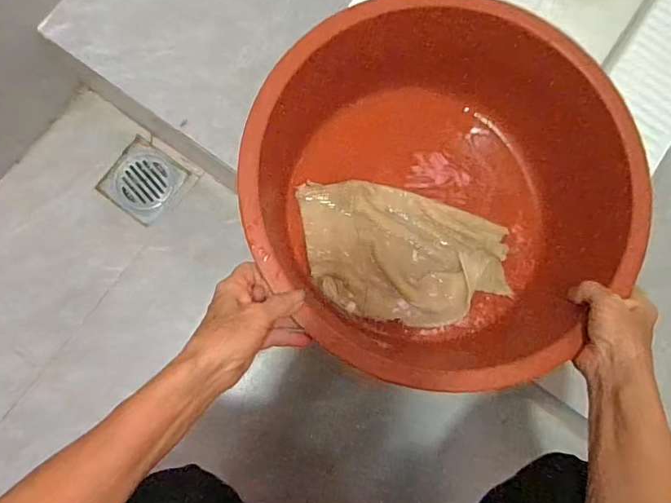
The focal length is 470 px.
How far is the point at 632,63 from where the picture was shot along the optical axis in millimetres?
644

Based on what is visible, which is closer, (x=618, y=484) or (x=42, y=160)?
(x=618, y=484)

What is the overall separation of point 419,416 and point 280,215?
352 millimetres

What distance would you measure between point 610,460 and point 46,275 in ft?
2.29

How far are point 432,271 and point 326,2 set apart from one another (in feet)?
1.23

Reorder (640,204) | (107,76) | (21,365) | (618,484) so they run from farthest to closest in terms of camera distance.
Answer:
(21,365) → (107,76) → (640,204) → (618,484)

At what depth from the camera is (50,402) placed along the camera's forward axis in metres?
0.63

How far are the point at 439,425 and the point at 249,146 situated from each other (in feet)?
1.54

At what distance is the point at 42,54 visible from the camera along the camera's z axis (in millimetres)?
635

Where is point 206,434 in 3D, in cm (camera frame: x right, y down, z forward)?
(-17.3, 24.5, 61.3)

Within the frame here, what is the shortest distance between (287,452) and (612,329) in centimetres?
42.7

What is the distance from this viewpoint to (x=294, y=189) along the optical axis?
0.55m

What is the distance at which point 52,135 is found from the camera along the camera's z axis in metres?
0.69

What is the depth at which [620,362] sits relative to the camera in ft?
1.30

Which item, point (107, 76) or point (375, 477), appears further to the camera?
point (375, 477)

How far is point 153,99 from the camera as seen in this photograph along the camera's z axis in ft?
1.88

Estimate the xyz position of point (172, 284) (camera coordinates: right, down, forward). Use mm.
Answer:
(-236, 48, 658)

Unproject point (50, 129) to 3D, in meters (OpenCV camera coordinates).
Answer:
(-0.438, -0.187, 0.688)

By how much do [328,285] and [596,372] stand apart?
0.27 m

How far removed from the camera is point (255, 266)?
0.42 m

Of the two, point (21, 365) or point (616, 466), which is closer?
point (616, 466)

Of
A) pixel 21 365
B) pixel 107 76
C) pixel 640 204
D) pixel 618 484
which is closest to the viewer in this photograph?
pixel 618 484

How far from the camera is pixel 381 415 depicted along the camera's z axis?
65.6 centimetres
